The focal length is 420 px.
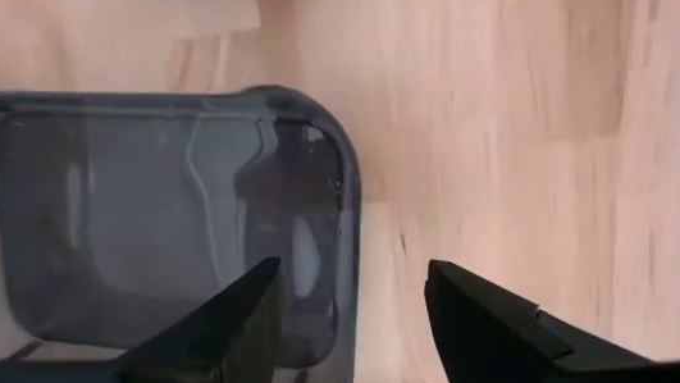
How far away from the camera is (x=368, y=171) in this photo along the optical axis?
18.8 cm

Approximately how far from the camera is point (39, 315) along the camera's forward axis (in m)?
0.22

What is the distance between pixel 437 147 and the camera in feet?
0.60

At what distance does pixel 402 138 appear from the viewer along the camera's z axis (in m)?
0.18

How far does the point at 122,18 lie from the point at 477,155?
0.17m

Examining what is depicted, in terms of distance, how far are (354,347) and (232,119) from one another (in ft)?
0.41

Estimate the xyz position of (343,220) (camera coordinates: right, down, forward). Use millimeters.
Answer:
(1, 14, 193)

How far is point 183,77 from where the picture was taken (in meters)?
0.19

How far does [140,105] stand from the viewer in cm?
19.1

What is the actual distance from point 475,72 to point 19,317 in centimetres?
26.5

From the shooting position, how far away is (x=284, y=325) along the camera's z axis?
0.21m

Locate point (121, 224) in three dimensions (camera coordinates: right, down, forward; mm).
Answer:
(-110, 17, 203)

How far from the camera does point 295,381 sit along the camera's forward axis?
8.33 inches

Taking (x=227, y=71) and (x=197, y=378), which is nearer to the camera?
(x=197, y=378)

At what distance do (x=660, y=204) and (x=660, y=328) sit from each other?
0.06 m

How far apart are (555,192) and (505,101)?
4.5 centimetres

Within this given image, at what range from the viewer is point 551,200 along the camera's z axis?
7.26 inches

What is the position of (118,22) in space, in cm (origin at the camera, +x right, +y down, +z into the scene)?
(-10.1, -7.7, 18.5)

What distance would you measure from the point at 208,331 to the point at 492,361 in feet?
0.16

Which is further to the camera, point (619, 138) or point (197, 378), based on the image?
point (619, 138)

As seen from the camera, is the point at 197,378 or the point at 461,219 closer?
the point at 197,378
